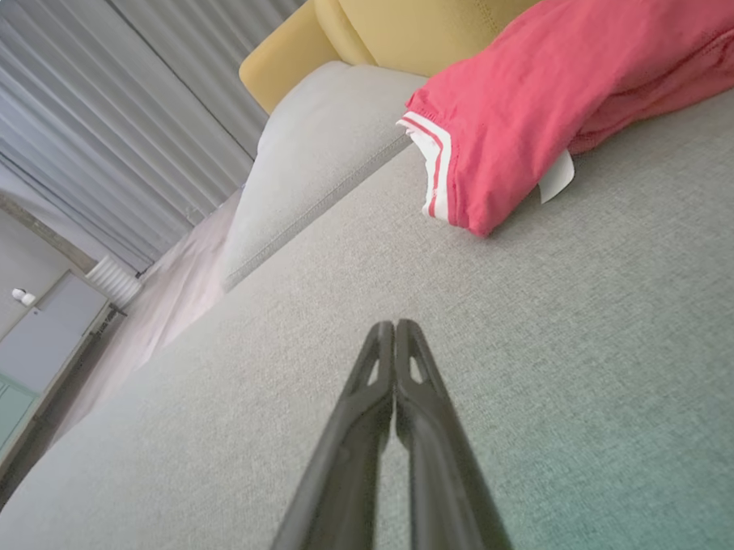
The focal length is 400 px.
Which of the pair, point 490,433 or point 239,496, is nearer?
point 490,433

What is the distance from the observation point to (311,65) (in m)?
2.650

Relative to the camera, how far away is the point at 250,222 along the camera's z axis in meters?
0.778

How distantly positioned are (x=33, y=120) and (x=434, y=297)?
4.357 m

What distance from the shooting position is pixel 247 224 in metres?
0.786

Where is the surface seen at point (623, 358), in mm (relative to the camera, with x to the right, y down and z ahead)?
(97, 32, 143)

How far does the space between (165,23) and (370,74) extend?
2.970m

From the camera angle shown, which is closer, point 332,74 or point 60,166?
point 332,74

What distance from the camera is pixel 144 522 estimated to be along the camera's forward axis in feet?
0.836

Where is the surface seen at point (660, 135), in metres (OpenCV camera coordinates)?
(0.155, -0.074, 0.203)

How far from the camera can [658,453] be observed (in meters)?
0.119

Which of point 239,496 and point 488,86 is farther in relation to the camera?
point 488,86

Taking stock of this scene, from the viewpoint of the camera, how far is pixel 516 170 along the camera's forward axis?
0.694 ft

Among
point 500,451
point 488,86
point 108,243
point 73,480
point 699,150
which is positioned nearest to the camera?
point 500,451

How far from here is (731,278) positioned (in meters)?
0.138

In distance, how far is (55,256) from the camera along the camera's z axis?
322.6cm

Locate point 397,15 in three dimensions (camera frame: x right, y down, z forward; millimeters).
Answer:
(63, -522, 829)

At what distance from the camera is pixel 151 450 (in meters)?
0.312

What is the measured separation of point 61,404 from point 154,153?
7.162 feet

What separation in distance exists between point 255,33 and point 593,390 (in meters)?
3.877

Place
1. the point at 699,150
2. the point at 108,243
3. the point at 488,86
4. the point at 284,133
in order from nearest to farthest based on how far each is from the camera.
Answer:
the point at 699,150 < the point at 488,86 < the point at 284,133 < the point at 108,243

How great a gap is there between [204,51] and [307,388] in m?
3.832

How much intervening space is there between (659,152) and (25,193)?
14.411 feet
